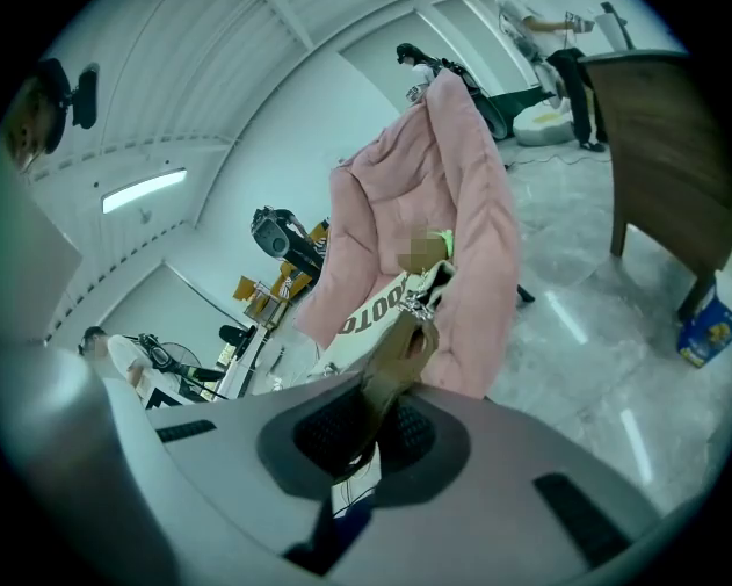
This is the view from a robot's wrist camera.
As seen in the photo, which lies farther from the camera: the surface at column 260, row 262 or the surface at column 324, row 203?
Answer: the surface at column 260, row 262
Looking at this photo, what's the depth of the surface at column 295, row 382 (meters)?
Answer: 1.48 m
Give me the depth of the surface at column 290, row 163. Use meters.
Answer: 2.18 m
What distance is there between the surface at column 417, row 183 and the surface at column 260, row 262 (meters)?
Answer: 3.51 m
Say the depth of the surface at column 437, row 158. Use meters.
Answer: 0.40 m
